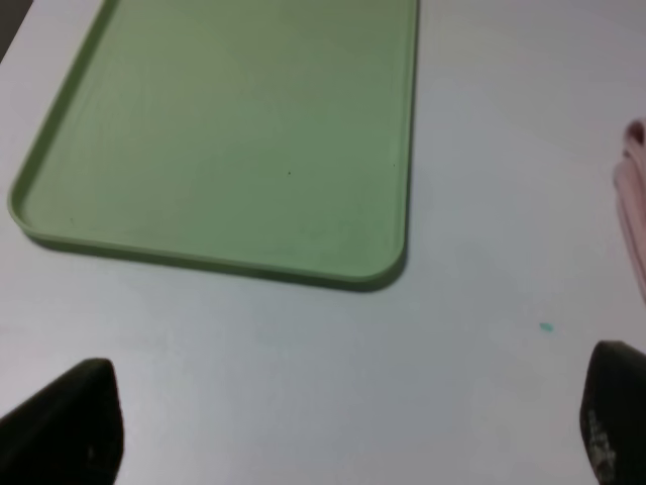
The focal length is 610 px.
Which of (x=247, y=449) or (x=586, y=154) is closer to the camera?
(x=247, y=449)

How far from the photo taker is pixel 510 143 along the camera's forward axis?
47.0 cm

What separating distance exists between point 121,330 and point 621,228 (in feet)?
1.118

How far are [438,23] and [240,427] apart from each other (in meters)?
0.387

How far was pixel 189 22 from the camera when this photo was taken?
514 millimetres

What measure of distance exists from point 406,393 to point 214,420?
11.1cm

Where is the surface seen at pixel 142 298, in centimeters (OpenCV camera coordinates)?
(-11.4, 3.2, 37.9)

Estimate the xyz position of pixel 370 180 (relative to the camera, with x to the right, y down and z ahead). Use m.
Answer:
(0.031, -0.047, 0.438)

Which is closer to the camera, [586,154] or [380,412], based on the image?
[380,412]

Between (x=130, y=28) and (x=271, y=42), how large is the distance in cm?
11.5

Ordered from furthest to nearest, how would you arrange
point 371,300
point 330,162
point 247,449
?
point 330,162
point 371,300
point 247,449

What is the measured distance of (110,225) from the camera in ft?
1.324

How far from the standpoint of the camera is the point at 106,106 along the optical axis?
45.9cm

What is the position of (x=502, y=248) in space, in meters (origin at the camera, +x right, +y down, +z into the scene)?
(0.119, 0.001, 0.418)

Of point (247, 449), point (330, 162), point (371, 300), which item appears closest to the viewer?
point (247, 449)

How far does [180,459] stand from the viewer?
33.0cm

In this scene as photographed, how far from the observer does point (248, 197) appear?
0.423 meters

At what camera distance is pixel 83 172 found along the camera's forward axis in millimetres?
425

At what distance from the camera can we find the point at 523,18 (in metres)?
0.555

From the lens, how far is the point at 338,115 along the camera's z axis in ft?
1.543

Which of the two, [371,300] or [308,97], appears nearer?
[371,300]

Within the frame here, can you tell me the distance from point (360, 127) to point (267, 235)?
0.120 m
